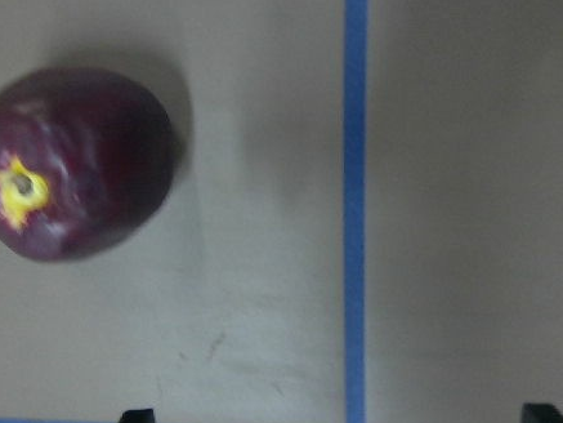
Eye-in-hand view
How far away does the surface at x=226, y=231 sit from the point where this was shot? Around 28.4 centimeters.
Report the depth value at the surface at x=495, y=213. Around 27.3 centimeters.
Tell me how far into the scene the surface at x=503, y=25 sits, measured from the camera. Around 25.2 centimeters.
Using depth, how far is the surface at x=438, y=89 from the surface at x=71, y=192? Around 15.8 centimeters.
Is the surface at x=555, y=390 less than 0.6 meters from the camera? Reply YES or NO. YES.
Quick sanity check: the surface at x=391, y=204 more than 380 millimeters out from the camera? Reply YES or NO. NO.
